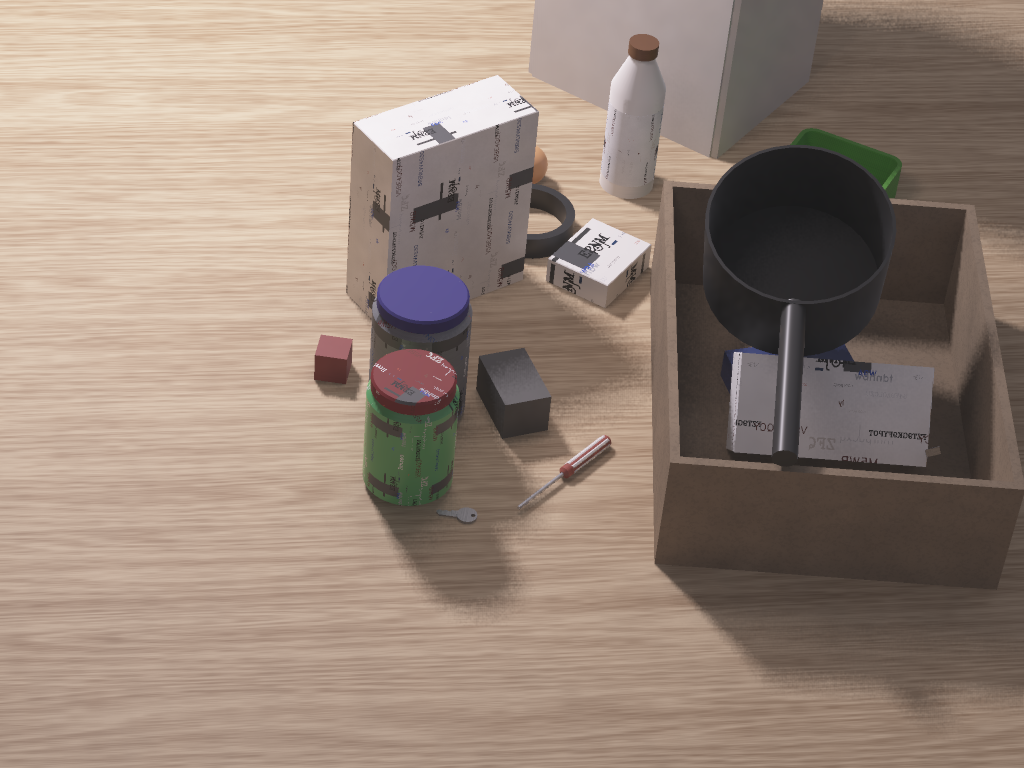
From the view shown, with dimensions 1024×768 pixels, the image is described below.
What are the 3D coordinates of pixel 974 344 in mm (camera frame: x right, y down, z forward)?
(428, -37, 2319)

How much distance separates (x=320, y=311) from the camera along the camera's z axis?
94.68 inches

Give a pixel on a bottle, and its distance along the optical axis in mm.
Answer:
(634, 122), 2516 mm

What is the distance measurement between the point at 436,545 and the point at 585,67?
2.335 ft

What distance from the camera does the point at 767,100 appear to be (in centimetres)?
269.1

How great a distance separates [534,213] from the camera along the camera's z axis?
254.8 cm

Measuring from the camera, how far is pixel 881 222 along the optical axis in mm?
2276

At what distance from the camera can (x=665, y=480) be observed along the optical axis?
6.995 ft

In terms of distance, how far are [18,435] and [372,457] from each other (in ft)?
1.067

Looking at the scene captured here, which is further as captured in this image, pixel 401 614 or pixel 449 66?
pixel 449 66

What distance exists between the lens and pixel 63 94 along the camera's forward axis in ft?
8.677

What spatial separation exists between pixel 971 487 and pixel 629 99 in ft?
1.980

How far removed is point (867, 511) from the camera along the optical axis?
213.0 cm

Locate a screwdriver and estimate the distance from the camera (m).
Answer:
(575,464), 2.251 m

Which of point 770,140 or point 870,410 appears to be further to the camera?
point 770,140

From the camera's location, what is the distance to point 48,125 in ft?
8.533

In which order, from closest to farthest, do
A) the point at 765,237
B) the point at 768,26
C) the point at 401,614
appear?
the point at 401,614 < the point at 765,237 < the point at 768,26

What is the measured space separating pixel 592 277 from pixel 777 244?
19.6 centimetres

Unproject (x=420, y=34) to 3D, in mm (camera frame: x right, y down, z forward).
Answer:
(-102, -388, 2782)
